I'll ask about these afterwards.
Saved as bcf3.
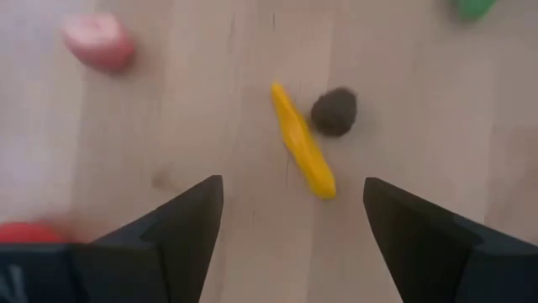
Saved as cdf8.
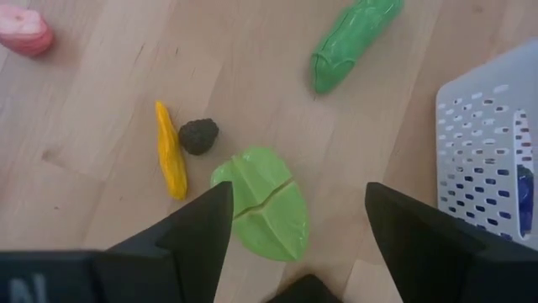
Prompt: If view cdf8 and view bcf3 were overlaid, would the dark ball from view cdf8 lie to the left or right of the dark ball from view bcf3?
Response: Left

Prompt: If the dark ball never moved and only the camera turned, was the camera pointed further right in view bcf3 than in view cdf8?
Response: No

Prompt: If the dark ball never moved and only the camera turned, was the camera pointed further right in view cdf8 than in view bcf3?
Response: Yes

